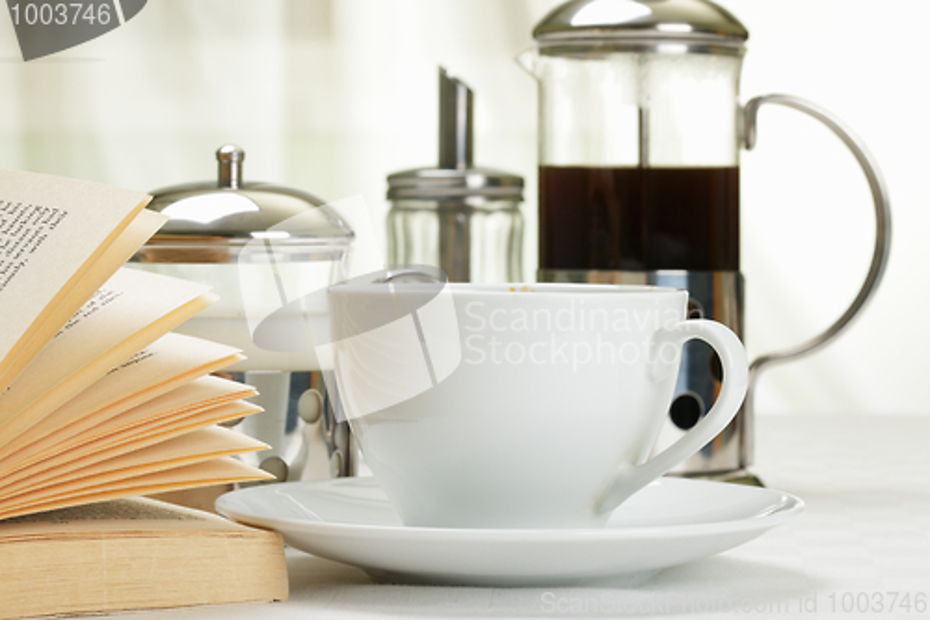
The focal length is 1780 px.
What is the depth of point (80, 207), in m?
0.519
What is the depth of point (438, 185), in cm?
92.1
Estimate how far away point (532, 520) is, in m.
0.531
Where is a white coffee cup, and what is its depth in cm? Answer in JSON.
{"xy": [519, 395], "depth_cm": 51.5}
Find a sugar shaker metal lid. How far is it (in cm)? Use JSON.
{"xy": [454, 157], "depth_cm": 92.8}
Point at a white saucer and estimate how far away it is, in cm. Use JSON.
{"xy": [512, 552], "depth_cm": 48.8}
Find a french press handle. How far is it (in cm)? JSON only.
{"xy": [878, 241], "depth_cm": 73.2}
